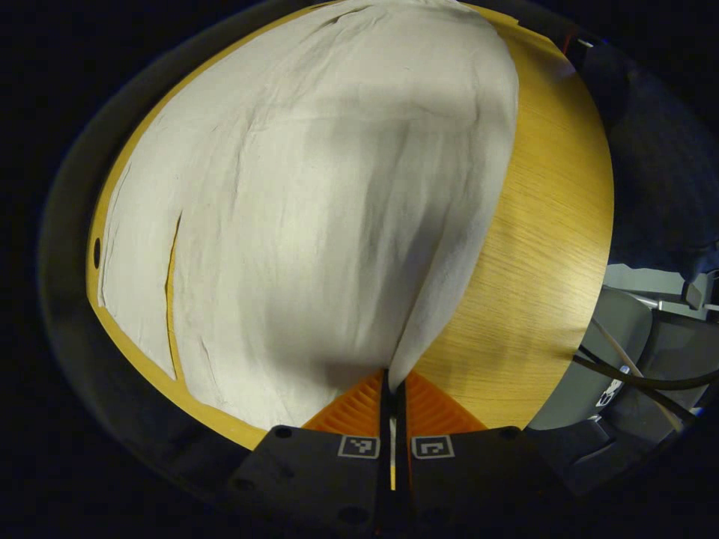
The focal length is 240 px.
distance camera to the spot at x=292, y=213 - 12.7 cm.
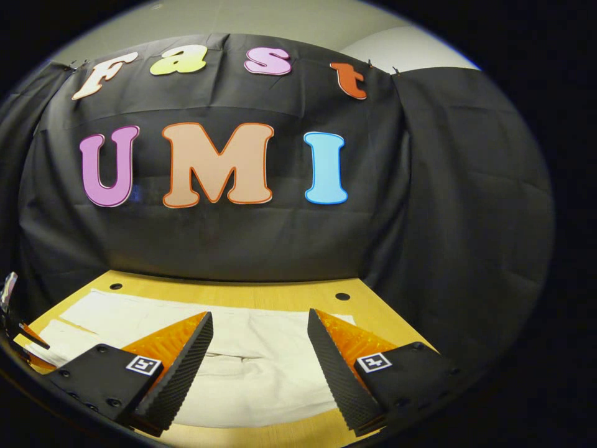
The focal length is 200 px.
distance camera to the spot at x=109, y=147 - 37.4 cm.
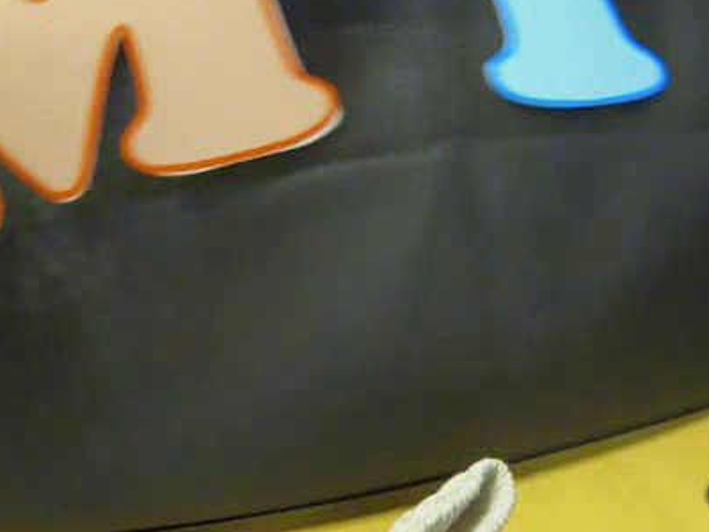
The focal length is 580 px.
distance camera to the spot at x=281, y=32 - 29.5 cm.
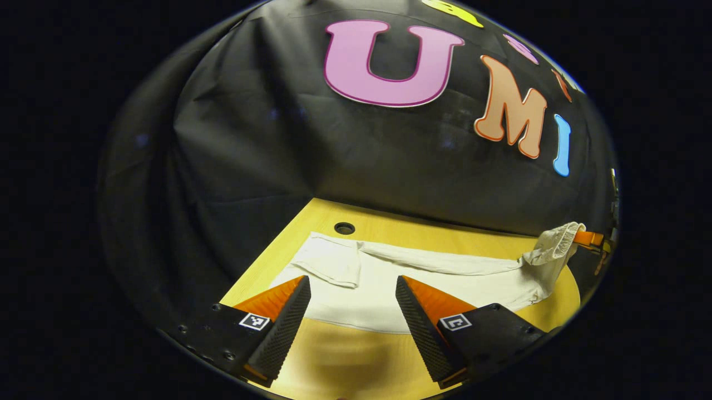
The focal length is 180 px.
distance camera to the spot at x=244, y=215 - 48.7 cm.
